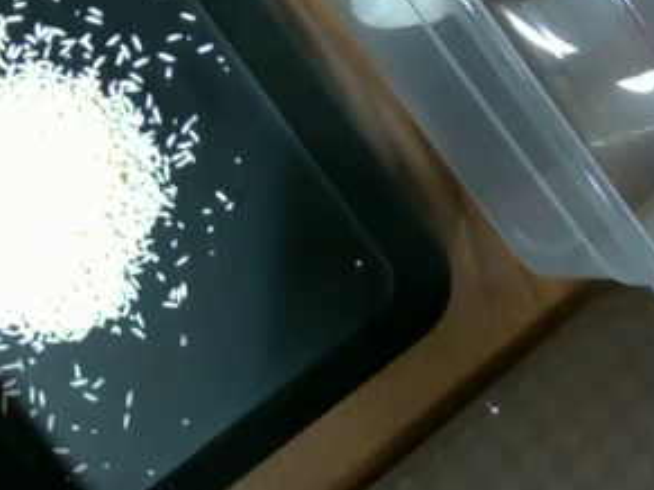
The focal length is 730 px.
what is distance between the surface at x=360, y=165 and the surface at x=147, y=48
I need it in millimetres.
100
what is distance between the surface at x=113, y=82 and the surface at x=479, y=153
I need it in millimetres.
148
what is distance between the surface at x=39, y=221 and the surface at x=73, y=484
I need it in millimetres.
106
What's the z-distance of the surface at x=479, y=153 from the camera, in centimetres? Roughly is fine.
29
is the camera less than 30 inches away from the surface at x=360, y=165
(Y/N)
Y
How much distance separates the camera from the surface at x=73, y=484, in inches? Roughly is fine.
11
